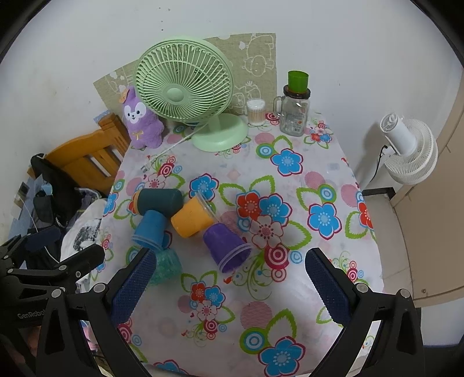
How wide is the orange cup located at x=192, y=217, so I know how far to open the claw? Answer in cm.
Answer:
Best guess: 5.8 cm.
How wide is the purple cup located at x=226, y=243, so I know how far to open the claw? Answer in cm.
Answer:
Best guess: 5.9 cm.
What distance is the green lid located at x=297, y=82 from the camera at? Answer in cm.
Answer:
Its depth is about 34.4 cm.
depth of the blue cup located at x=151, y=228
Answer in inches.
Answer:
The camera is 13.1 in from the blue cup located at x=151, y=228.
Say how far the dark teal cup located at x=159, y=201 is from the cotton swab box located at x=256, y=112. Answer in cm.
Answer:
Around 36.5 cm.
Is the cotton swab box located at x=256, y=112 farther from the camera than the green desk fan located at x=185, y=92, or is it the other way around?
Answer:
The more distant is the cotton swab box.
